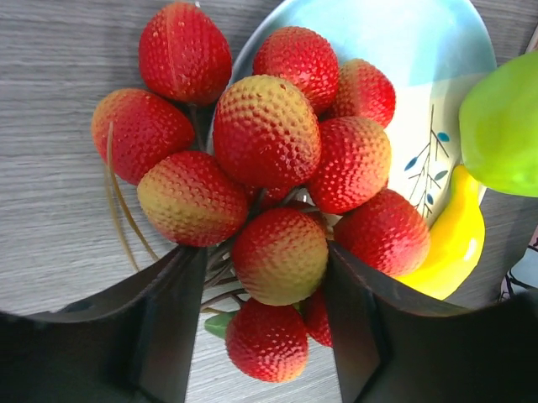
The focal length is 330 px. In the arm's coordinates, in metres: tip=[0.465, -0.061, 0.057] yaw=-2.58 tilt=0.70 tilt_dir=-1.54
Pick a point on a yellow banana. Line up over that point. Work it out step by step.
Yellow banana: pixel (458, 230)
Spot straight below the gripper: (262, 243)
Error right in the picture ≈ 0.142 m
Error up in the picture ≈ -0.018 m, ignoring height (the point only appears above the landing spot because of the viewpoint)
Picture right, in the arm's axes = (cos(yaw), sin(yaw)) = (cos(-2.58), sin(-2.58)) = (-0.846, -0.533)
Picture up, in the arm's axes = (-sin(yaw), cos(yaw)) = (0.533, -0.846)
Move = error right * picture right + error up * picture up = 0.142 * (-0.846, -0.533) + (-0.018) * (0.533, -0.846) = (-0.130, -0.060) m
New position = tip + move = (0.465, -0.061) + (-0.130, -0.060) = (0.335, -0.121) m
Length of the move = sqrt((-0.130)^2 + (-0.060)^2) = 0.143 m
Lined up before the move (within 0.02 m)? 0.143 >= 0.02, so no
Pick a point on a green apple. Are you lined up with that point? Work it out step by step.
Green apple: pixel (499, 108)
Spot straight below the gripper: (262, 243)
Error right in the picture ≈ 0.127 m
Error up in the picture ≈ 0.059 m
Picture right, in the arm's axes = (cos(yaw), sin(yaw)) = (cos(-2.58), sin(-2.58)) = (-0.846, -0.533)
Picture up, in the arm's axes = (-sin(yaw), cos(yaw)) = (0.533, -0.846)
Move = error right * picture right + error up * picture up = 0.127 * (-0.846, -0.533) + 0.059 * (0.533, -0.846) = (-0.076, -0.118) m
New position = tip + move = (0.465, -0.061) + (-0.076, -0.118) = (0.389, -0.179) m
Length of the move = sqrt((-0.076)^2 + (-0.118)^2) = 0.140 m
Lined up (within 0.02 m)? 0.140 >= 0.02, so no
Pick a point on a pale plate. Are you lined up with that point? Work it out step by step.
Pale plate: pixel (430, 45)
Spot straight below the gripper: (262, 243)
Error right in the picture ≈ 0.116 m
Error up in the picture ≈ 0.094 m
Picture right, in the arm's axes = (cos(yaw), sin(yaw)) = (cos(-2.58), sin(-2.58)) = (-0.846, -0.533)
Picture up, in the arm's axes = (-sin(yaw), cos(yaw)) = (0.533, -0.846)
Move = error right * picture right + error up * picture up = 0.116 * (-0.846, -0.533) + 0.094 * (0.533, -0.846) = (-0.048, -0.141) m
New position = tip + move = (0.465, -0.061) + (-0.048, -0.141) = (0.417, -0.202) m
Length of the move = sqrt((-0.048)^2 + (-0.141)^2) = 0.149 m
Lined up (within 0.02 m)? 0.149 >= 0.02, so no
